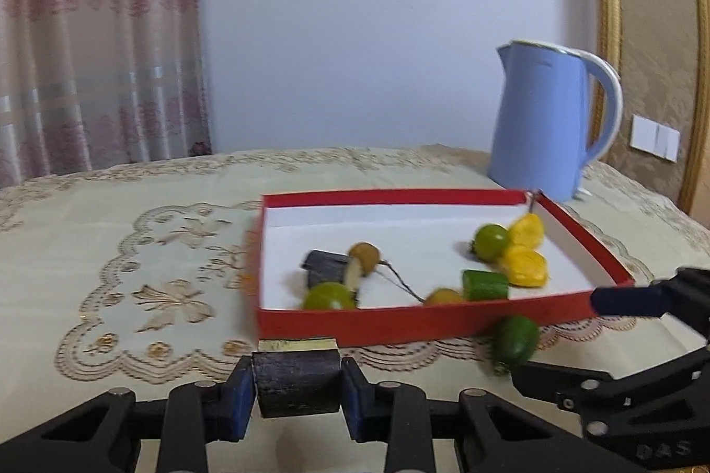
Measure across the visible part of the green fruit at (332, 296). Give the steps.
Physical size ≈ 3.0 cm
Opposite edges: (306, 296), (354, 296)
Size in the image = 354 − 306 = 48 px
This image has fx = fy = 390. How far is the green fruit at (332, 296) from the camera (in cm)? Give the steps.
Depth = focal length × physical size / size in the image = 390 × 3.0 / 48 = 24.4 cm
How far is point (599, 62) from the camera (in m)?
0.364
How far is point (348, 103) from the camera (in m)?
1.156
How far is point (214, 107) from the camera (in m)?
1.281
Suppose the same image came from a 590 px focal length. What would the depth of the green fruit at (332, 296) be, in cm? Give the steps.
Depth = focal length × physical size / size in the image = 590 × 3.0 / 48 = 36.9 cm
